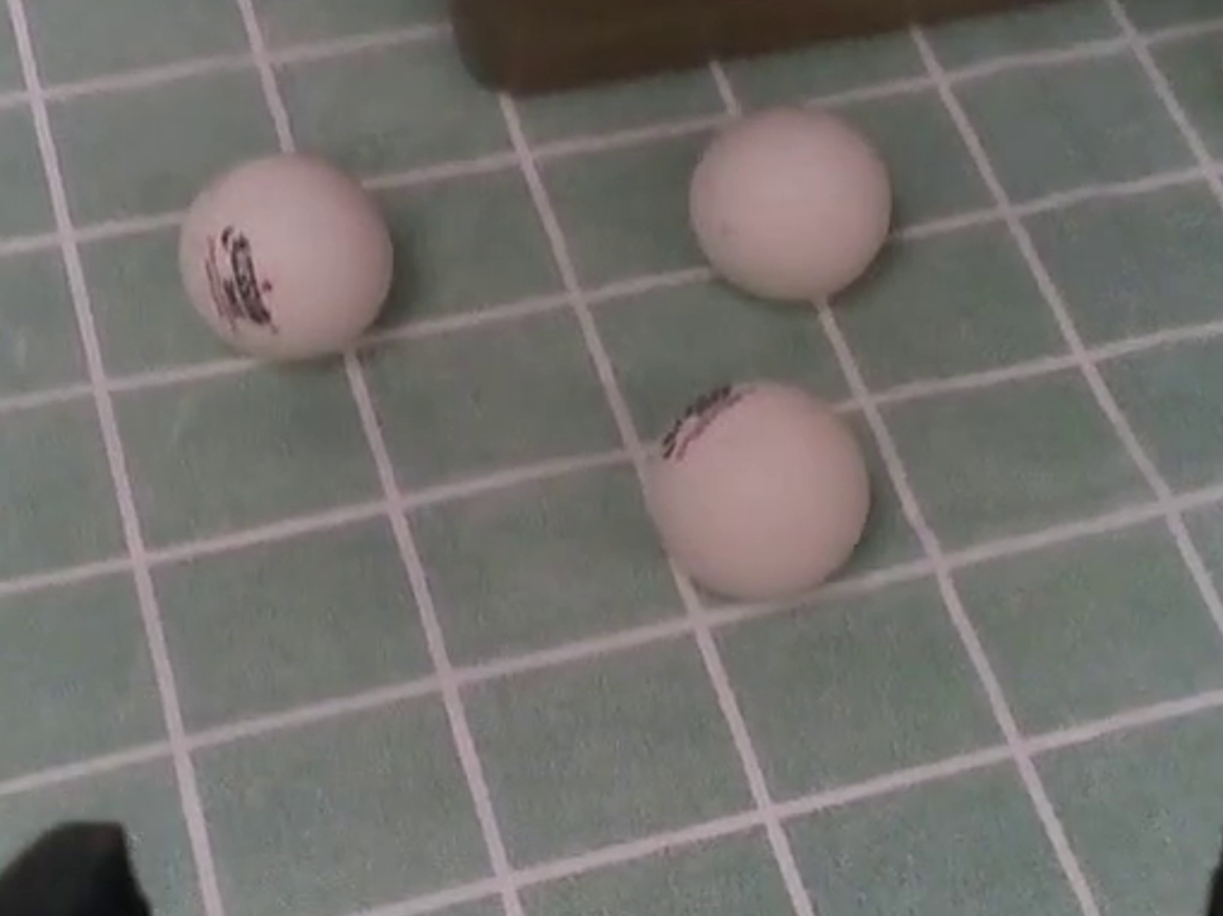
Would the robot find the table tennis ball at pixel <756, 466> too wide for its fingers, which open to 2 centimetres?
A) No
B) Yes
B
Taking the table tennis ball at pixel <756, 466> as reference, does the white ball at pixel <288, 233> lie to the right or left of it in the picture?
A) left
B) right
A
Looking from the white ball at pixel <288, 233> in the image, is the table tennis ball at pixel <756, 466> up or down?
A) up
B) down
B
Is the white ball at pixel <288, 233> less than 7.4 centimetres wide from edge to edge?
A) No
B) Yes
B
